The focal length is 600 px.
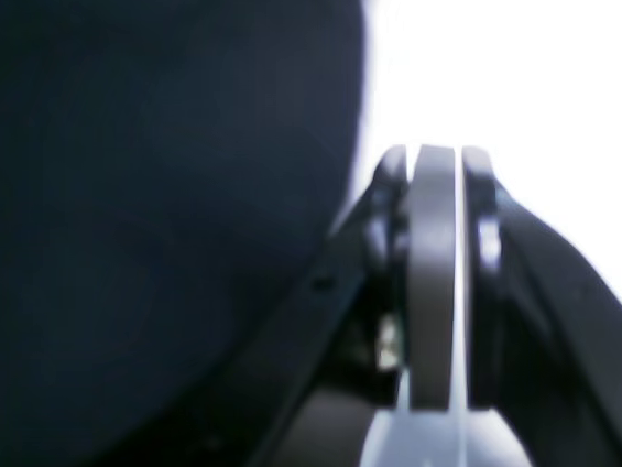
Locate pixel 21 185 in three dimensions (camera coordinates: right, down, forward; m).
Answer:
(-0.081, -0.014, 0.198)

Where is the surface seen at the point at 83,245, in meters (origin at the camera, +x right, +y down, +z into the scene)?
(-0.064, 0.004, 0.194)

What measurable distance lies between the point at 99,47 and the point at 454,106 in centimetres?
10.5

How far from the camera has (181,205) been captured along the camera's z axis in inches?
7.27

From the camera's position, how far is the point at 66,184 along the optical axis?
196 millimetres

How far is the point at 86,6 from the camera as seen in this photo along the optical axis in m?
0.194

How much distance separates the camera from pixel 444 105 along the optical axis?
0.188m

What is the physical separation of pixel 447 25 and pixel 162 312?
0.123 metres

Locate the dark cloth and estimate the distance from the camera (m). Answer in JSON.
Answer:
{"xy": [17, 176], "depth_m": 0.198}

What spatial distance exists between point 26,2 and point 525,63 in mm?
152

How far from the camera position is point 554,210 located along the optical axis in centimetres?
18.2

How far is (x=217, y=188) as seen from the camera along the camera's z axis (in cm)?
18.2

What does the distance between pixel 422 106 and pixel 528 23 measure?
0.152 feet

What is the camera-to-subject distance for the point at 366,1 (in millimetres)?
189

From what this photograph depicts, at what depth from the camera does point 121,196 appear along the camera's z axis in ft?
0.629
